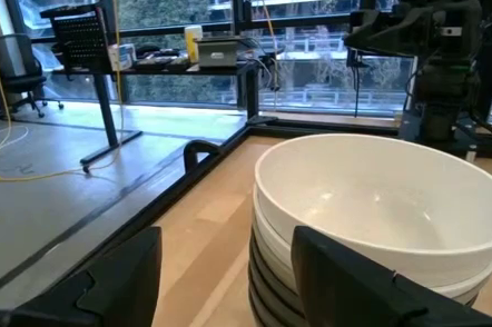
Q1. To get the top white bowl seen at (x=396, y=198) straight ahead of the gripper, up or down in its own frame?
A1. down

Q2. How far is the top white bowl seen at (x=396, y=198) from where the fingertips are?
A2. 23.2 cm

